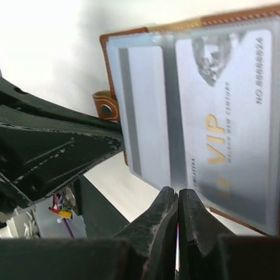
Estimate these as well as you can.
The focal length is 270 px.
The distance from the camera to the grey-white card at (145, 113) is seven inches.
